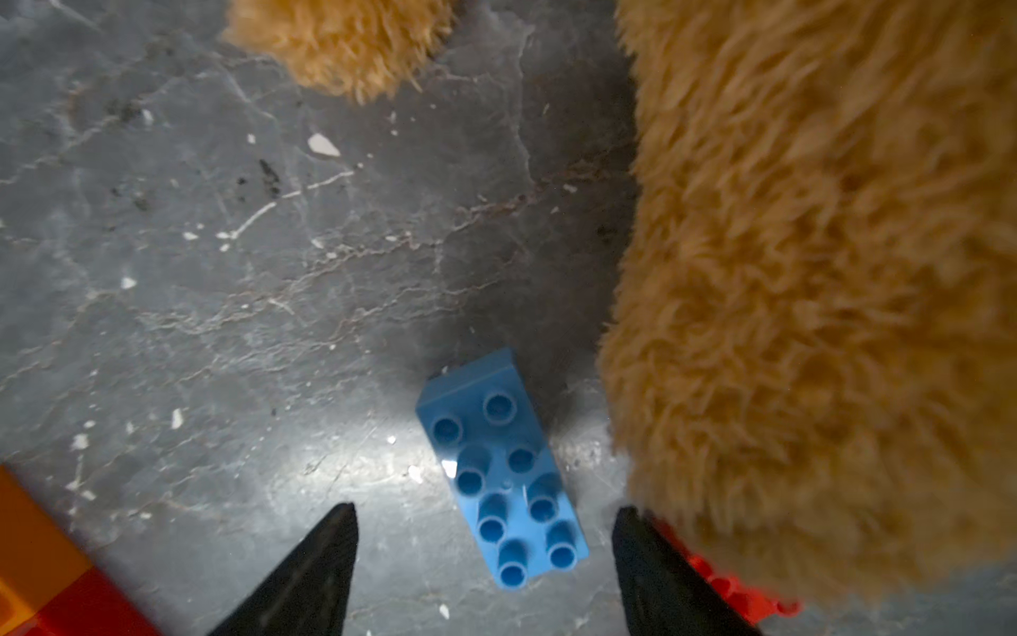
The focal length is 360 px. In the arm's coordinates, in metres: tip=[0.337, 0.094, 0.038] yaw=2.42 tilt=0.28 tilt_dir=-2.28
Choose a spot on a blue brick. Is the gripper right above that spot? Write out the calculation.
Blue brick: at (502, 473)
Spot straight below the gripper: (494, 500)
Gap right in the picture ≈ 0.002 m
Gap up in the picture ≈ 0.007 m
Picture right, in the arm's axes = (cos(yaw), sin(yaw)) = (cos(2.42), sin(2.42)) = (-0.751, 0.661)
Picture up, in the arm's axes = (-sin(yaw), cos(yaw)) = (-0.661, -0.751)
Move = gap right × picture right + gap up × picture up = 0.002 × (-0.751, 0.661) + 0.007 × (-0.661, -0.751) = (-0.006, -0.004) m
Target = tip + move = (0.337, 0.094) + (-0.006, -0.004) = (0.331, 0.090) m
Distance to move = √((-0.006)² + (-0.004)²) = 0.007 m
Lined up (within 0.02 m)? 0.007 < 0.02, so yes
